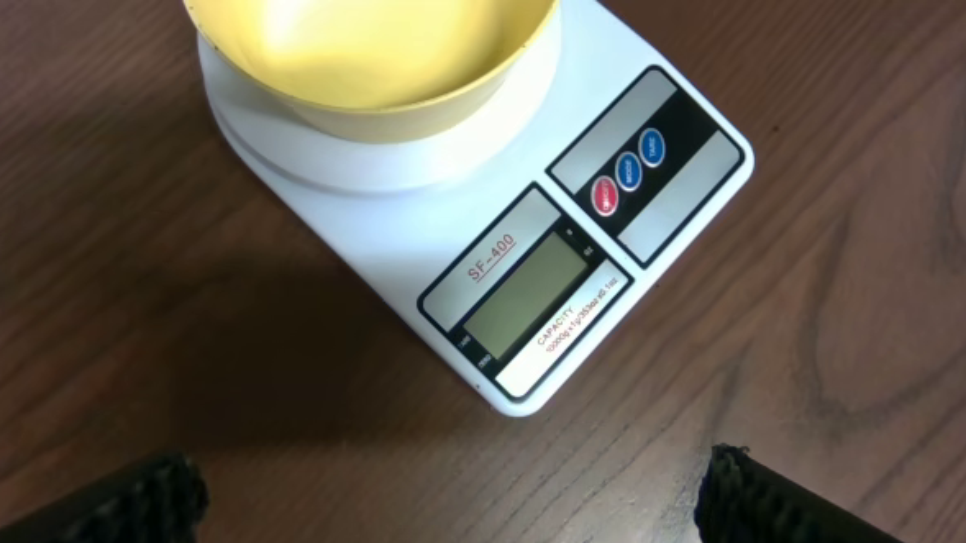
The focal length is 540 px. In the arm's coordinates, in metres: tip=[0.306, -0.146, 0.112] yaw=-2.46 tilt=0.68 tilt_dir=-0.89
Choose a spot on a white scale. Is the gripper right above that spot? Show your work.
White scale: at (510, 222)
Where the gripper would land: (453, 446)
Error right in the picture ≈ 0.021 m
Error up in the picture ≈ 0.085 m
Picture right, in the arm's axes = (cos(yaw), sin(yaw)) = (cos(-2.46), sin(-2.46)) = (-0.777, -0.630)
Picture up, in the arm's axes = (-sin(yaw), cos(yaw)) = (0.630, -0.777)
Move = error right × picture right + error up × picture up = 0.021 × (-0.777, -0.630) + 0.085 × (0.630, -0.777) = (0.037, -0.079) m
New position = tip + move = (0.306, -0.146) + (0.037, -0.079) = (0.343, -0.225) m
Distance to move = √(0.037² + (-0.079)²) = 0.087 m
Lined up (within 0.02 m)? 0.087 ≥ 0.02, so no
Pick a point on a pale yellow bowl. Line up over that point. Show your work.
Pale yellow bowl: at (382, 66)
Where the gripper would land: (453, 446)
Error right in the picture ≈ -0.027 m
Error up in the picture ≈ 0.138 m
Picture right, in the arm's axes = (cos(yaw), sin(yaw)) = (cos(-2.46), sin(-2.46)) = (-0.777, -0.630)
Picture up, in the arm's axes = (-sin(yaw), cos(yaw)) = (0.630, -0.777)
Move = error right × picture right + error up × picture up = -0.027 × (-0.777, -0.630) + 0.138 × (0.630, -0.777) = (0.108, -0.090) m
New position = tip + move = (0.306, -0.146) + (0.108, -0.090) = (0.414, -0.236) m
Distance to move = √(0.108² + (-0.090)²) = 0.141 m
Lined up before the move (within 0.02 m)? 0.141 ≥ 0.02, so no
